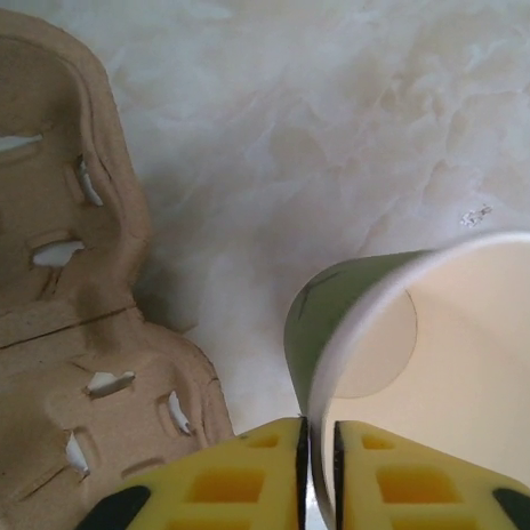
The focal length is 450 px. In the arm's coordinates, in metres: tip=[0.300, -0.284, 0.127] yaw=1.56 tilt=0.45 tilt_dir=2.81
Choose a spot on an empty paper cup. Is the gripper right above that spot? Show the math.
Empty paper cup: at (497, 378)
Spot straight below the gripper: (321, 441)
Offset right in the picture ≈ 0.068 m
Offset up in the picture ≈ -0.001 m
Picture right, in the arm's axes = (cos(yaw), sin(yaw)) = (cos(1.56), sin(1.56)) = (0.011, 1.000)
Picture up, in the arm's axes = (-sin(yaw), cos(yaw)) = (-1.000, 0.011)
Move = offset right × picture right + offset up × picture up = 0.068 × (0.011, 1.000) + (-0.001) × (-1.000, 0.011) = (0.002, 0.068) m
Target = tip + move = (0.300, -0.284) + (0.002, 0.068) = (0.302, -0.216) m
Distance to move = √(0.002² + 0.068²) = 0.068 m
Lined up (within 0.02 m)? 0.068 ≥ 0.02, so no
